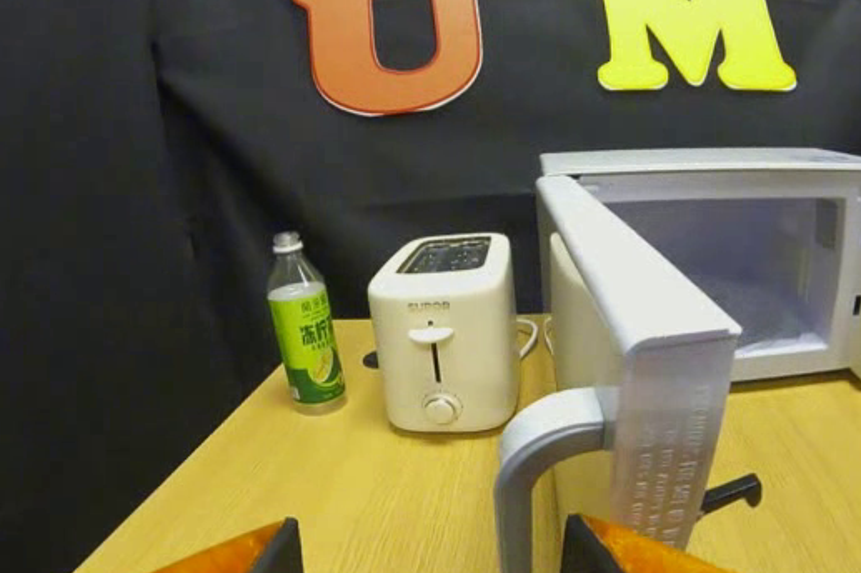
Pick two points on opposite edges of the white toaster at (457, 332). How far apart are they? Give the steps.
Actual span ≈ 11.8 cm
Edge pixels: (376, 341), (515, 327)
Apparent span = √((515 − 376)² + (341 − 327)²) = 140 px
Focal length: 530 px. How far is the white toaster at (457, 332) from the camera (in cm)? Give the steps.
Distance = focal length × actual span ÷ apparent span = 530 × 11.8 ÷ 140 = 44.7 cm
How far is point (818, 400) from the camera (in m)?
0.423
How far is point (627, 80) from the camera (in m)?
0.720
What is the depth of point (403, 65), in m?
0.729
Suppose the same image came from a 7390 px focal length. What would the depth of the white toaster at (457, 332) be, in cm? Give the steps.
Distance = focal length × actual span ÷ apparent span = 7390 × 11.8 ÷ 140 = 622.9 cm
